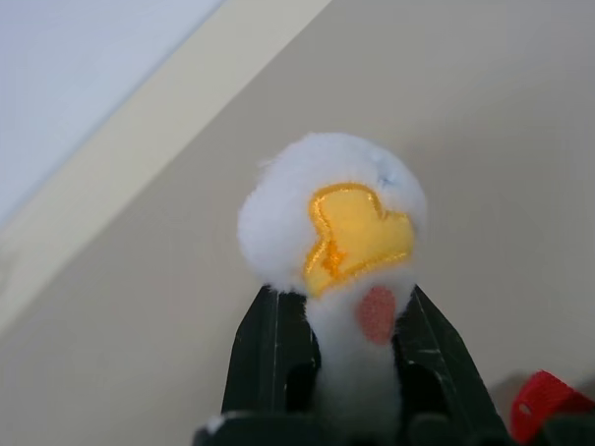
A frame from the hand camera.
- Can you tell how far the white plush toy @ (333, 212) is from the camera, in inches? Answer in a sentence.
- The distance between the lens and the white plush toy @ (333, 212) is 2.8 in.
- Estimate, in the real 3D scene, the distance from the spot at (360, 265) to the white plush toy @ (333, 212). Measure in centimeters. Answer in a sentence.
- The spot at (360, 265) and the white plush toy @ (333, 212) are 1.1 cm apart.
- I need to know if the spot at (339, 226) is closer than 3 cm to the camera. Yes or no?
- No.
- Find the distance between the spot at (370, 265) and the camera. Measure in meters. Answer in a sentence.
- The spot at (370, 265) sits 0.065 m from the camera.
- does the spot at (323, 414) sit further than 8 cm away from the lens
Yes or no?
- No.
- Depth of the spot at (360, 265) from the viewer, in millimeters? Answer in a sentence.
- Looking through the camera, the spot at (360, 265) is about 65 mm away.
